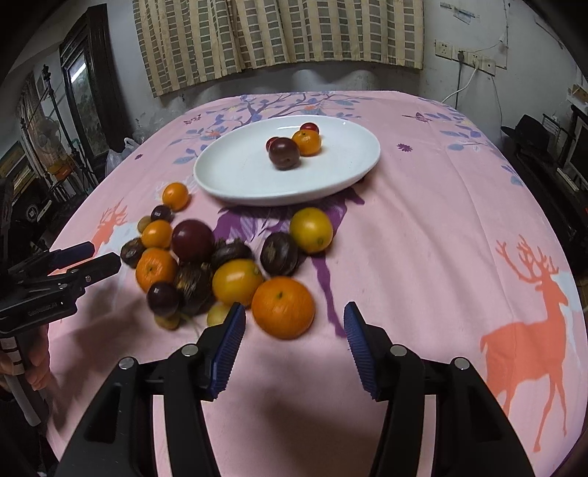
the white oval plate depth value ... 300 mm.
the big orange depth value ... 140 mm.
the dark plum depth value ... 266 mm.
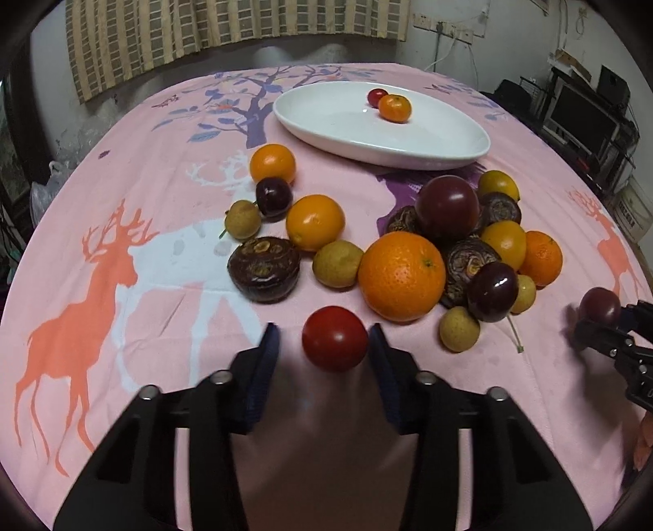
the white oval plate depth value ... 262 mm.
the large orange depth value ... 108 mm.
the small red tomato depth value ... 103 mm.
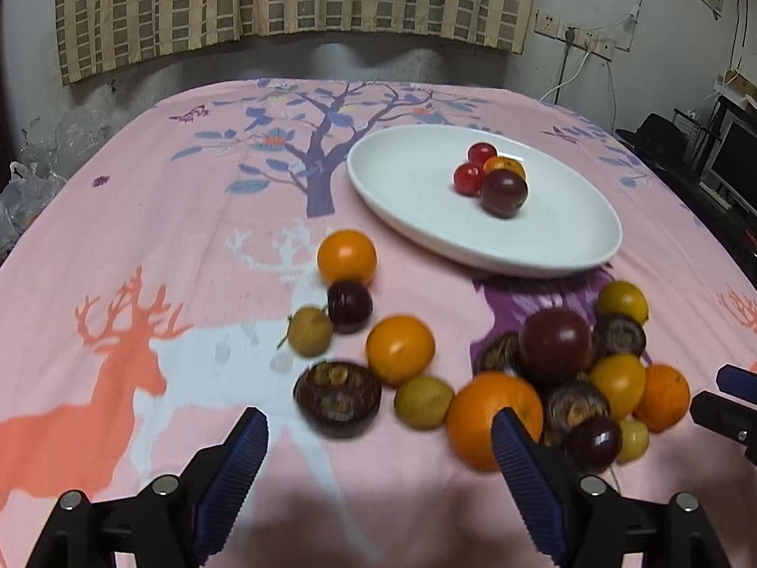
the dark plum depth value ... 275 mm.
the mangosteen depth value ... 157 mm.
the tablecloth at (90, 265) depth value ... 221 mm.
